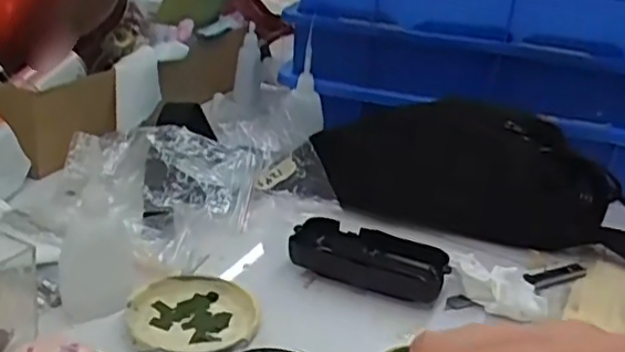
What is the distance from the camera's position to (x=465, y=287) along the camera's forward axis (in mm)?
479

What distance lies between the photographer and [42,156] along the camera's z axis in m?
0.580

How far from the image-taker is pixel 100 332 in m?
0.424

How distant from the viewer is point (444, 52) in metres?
0.692

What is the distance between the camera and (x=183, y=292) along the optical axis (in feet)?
1.484

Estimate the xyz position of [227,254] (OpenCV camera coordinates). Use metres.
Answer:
(-0.065, 0.059, 0.522)

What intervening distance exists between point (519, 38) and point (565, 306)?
273 millimetres

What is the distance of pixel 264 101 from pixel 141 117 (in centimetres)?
24.4

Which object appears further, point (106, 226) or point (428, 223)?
point (428, 223)

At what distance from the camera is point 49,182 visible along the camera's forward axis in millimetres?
578

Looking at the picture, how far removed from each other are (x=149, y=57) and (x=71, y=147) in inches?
4.65

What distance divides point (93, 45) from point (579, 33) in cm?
44.2

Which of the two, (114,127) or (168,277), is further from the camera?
(114,127)

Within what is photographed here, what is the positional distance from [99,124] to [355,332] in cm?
31.7

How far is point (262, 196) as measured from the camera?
1.911ft

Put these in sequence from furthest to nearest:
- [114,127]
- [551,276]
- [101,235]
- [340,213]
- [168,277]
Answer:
[114,127] → [340,213] → [551,276] → [168,277] → [101,235]

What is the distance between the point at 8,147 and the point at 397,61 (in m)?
0.371

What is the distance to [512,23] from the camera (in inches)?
24.09

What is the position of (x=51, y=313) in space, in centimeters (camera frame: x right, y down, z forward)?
(-16.2, 8.5, 42.2)

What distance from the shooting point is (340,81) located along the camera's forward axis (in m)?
0.715

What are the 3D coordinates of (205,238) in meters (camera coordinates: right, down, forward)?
(-0.081, 0.047, 0.518)

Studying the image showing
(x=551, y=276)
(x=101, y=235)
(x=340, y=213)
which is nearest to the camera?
(x=101, y=235)

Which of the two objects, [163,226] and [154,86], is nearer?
[163,226]
